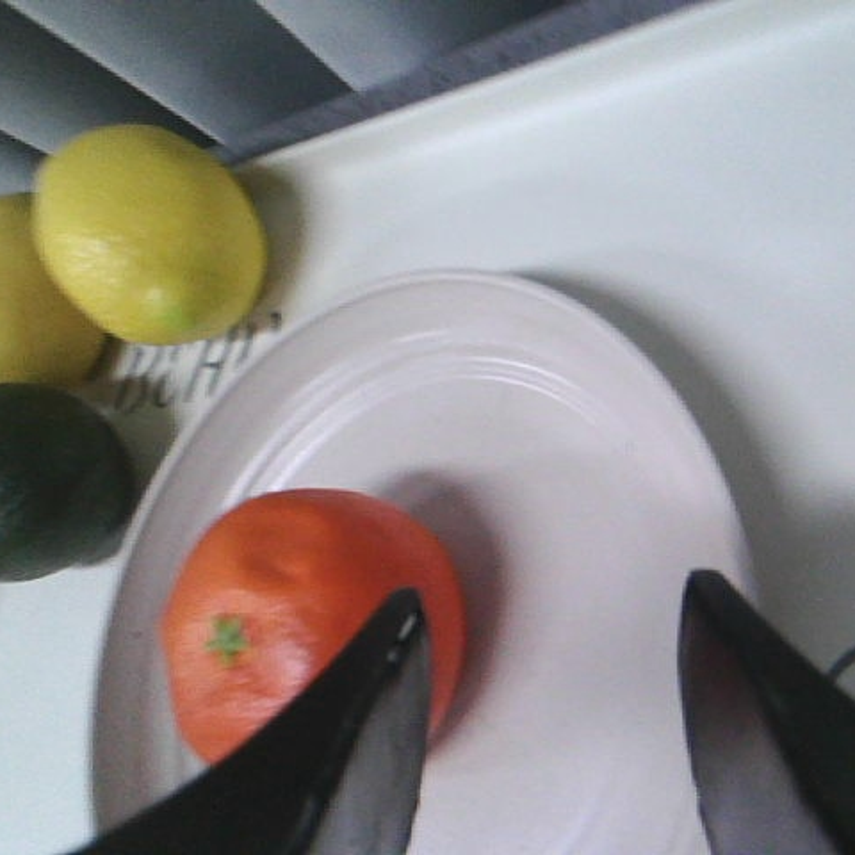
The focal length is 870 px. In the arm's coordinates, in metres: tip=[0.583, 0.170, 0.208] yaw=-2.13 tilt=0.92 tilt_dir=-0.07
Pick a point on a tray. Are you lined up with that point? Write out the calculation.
Tray: pixel (732, 173)
Going straight down, the gripper lands at: (788, 700)
Offset right in the image ~ 0.005 m (measured in the arm's xy plane; from this camera angle, the point appears left of the landing spot)
Offset up in the image ~ 0.127 m
Image right, in the arm's axes = (cos(yaw), sin(yaw)) = (cos(-2.13), sin(-2.13)) = (-0.531, -0.848)
Image up, in the arm's axes = (-sin(yaw), cos(yaw)) = (0.848, -0.531)
Move = offset right * image right + offset up * image up = 0.005 * (-0.531, -0.848) + 0.127 * (0.848, -0.531) = (0.105, -0.072) m
Goal = tip + move = (0.583, 0.170) + (0.105, -0.072) = (0.688, 0.098) m
Length of the move = sqrt(0.105**2 + (-0.072)**2) = 0.127 m
Lined up (within 0.02 m)? 0.127 >= 0.02, so no
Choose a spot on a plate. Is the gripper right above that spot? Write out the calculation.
Plate: pixel (474, 399)
Going straight down, the gripper lands at: (788, 700)
Offset right in the image ~ -0.076 m
Offset up in the image ~ 0.084 m
Image right, in the arm's axes = (cos(yaw), sin(yaw)) = (cos(-2.13), sin(-2.13)) = (-0.531, -0.848)
Image up, in the arm's axes = (-sin(yaw), cos(yaw)) = (0.848, -0.531)
Move = offset right * image right + offset up * image up = -0.076 * (-0.531, -0.848) + 0.084 * (0.848, -0.531) = (0.112, 0.020) m
Goal = tip + move = (0.583, 0.170) + (0.112, 0.020) = (0.695, 0.190) m
Length of the move = sqrt(0.112**2 + 0.020**2) = 0.114 m
Lined up (within 0.02 m)? 0.114 >= 0.02, so no
